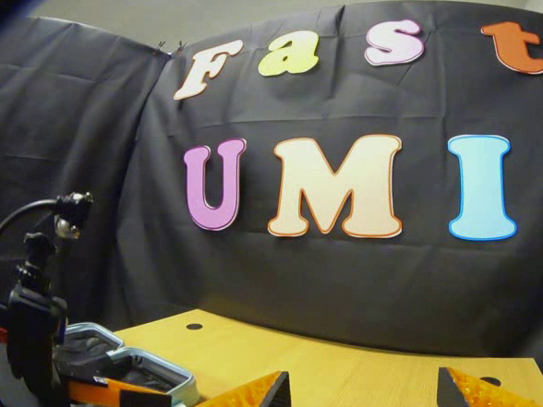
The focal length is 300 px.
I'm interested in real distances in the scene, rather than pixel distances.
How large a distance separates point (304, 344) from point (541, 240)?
0.70m

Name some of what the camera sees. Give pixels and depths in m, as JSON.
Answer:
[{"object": "booth wall", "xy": [347, 281], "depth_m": 0.714}]

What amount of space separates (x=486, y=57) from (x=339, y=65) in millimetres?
464

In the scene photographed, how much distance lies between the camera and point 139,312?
45.42 inches

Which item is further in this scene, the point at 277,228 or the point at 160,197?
the point at 160,197

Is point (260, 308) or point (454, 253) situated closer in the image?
point (454, 253)

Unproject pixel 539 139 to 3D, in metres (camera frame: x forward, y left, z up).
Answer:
(0.512, -0.658, 0.227)

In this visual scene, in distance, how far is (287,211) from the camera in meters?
0.82

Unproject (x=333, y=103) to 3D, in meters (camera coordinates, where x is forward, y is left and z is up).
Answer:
(0.825, -0.164, 0.341)

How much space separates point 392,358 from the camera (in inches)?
22.96

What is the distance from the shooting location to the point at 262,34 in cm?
107.8

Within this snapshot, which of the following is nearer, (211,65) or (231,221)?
(231,221)

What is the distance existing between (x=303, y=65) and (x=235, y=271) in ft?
2.62

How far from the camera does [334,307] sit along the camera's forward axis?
2.375 feet

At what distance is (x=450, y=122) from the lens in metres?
0.65

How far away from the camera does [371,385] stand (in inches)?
18.92

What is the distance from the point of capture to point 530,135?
528 millimetres

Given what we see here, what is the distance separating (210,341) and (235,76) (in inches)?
40.79
